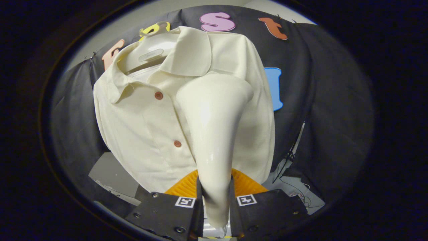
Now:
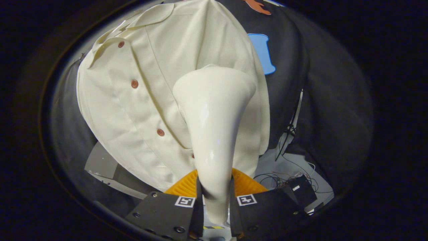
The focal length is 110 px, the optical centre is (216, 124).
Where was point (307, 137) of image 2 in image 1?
[304, 162]
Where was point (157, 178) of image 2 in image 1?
hidden
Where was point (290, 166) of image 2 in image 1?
[286, 187]
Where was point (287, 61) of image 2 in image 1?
[294, 96]
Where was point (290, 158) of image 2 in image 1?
[287, 181]
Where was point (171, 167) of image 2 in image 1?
hidden
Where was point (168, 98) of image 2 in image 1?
hidden
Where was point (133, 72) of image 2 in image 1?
[176, 130]
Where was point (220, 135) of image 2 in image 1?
moved
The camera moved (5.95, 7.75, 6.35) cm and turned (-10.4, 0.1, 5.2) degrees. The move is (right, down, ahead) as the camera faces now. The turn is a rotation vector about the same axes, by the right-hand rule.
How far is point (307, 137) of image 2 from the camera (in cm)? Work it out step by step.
In image 1: (304, 162)
Lens distortion: too large to triangulate
Depth by eye ≈ 81.4 cm
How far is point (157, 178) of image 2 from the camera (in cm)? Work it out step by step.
In image 1: hidden, so can't triangulate
Depth by eye ≈ 24.4 cm
